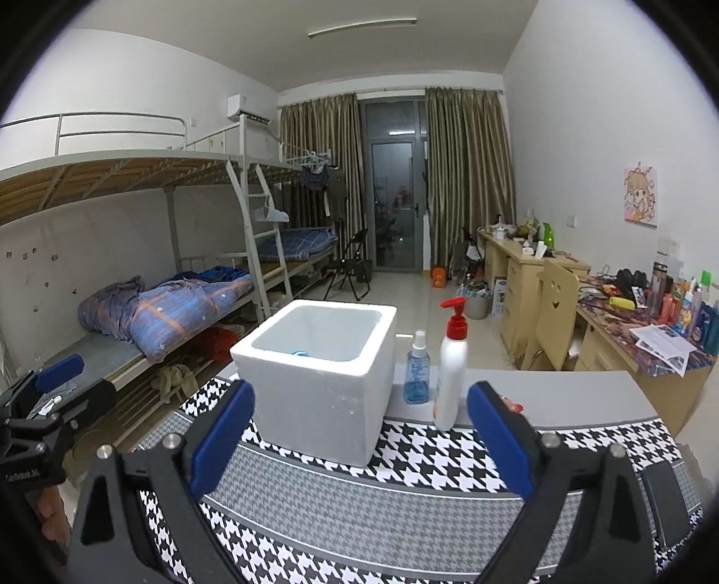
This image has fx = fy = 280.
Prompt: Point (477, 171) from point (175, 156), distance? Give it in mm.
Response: 3448 millimetres

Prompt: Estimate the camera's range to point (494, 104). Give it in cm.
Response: 270.5 centimetres

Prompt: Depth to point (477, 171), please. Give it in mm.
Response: 3155 millimetres

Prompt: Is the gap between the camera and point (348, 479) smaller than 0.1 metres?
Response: No

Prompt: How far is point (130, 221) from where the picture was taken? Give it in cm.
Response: 164.2 centimetres

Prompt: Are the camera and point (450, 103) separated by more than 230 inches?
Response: No

